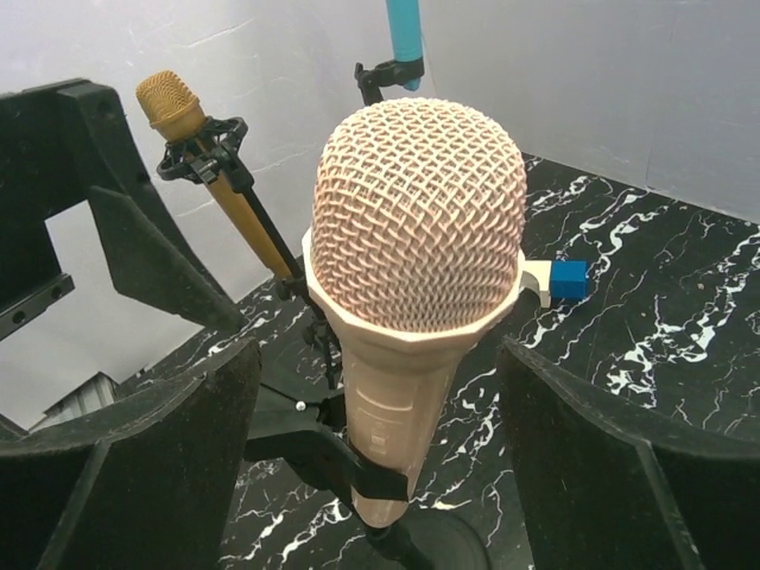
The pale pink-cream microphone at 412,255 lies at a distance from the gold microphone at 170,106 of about 39.5 cm.
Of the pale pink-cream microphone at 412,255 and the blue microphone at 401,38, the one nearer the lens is the pale pink-cream microphone.
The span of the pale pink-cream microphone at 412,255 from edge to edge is 4.3 cm.
